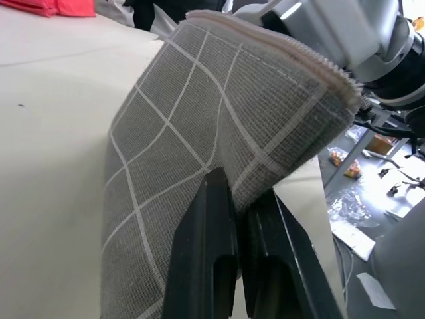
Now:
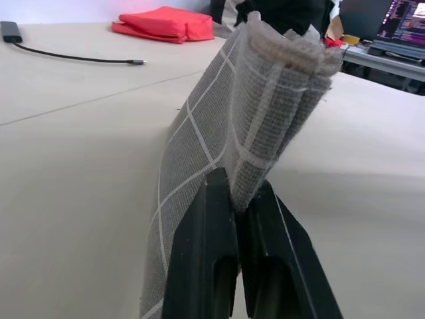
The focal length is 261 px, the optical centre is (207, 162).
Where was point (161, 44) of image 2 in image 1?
[17, 14]
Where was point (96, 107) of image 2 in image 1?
out of view
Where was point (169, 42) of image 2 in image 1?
[30, 13]
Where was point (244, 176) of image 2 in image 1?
on the gripper
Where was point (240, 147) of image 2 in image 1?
moved
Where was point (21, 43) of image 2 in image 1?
out of view
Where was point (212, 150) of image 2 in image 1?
moved
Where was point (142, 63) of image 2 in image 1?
out of view
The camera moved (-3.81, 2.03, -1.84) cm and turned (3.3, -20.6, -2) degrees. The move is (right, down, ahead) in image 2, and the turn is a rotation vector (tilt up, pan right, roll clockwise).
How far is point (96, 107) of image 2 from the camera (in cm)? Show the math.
Match in image 1: out of view, so can't triangulate
Depth ≈ 28.4 cm
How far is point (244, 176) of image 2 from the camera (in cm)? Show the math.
Match in image 1: it moves with the camera, so can't triangulate
Depth ≈ 6.5 cm
